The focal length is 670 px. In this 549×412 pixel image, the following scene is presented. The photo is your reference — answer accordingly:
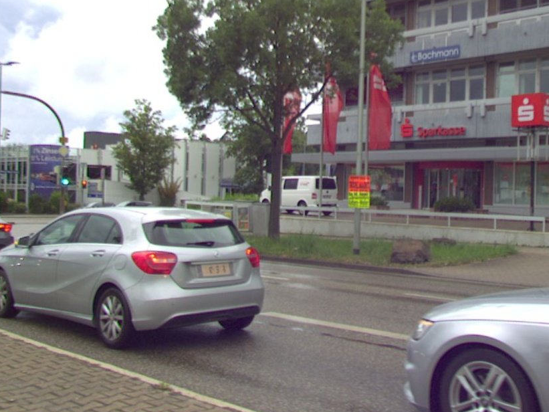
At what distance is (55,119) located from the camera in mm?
31255

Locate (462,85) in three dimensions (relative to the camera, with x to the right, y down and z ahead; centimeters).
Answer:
(1128, -700, 3887)

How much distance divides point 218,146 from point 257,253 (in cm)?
7197

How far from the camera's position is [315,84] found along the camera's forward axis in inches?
749

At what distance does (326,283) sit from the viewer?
13.4 metres

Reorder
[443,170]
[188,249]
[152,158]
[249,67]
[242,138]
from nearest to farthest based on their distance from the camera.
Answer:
[188,249], [249,67], [443,170], [152,158], [242,138]

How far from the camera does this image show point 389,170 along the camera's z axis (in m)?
41.7

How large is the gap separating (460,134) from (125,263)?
27.5 meters

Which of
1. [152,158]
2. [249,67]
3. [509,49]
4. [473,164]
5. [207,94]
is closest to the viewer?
[249,67]

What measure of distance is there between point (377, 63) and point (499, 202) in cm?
1409

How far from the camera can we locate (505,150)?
29.6m

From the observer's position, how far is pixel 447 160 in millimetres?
31877

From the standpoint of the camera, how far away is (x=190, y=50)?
21.9 m

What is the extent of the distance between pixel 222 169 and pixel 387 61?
57992 mm

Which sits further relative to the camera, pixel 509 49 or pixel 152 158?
pixel 152 158

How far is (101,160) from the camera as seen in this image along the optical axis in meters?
74.2

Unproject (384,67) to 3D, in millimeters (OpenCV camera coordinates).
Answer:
(3657, -4408, 21519)

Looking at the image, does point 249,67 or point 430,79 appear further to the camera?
point 430,79

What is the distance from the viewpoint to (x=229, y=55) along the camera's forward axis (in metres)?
18.0

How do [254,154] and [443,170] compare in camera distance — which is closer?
[443,170]

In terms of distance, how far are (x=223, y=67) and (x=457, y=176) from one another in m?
17.1

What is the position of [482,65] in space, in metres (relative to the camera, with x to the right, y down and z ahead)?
(10.50, -6.89, 32.65)

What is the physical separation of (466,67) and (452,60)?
1.37 metres
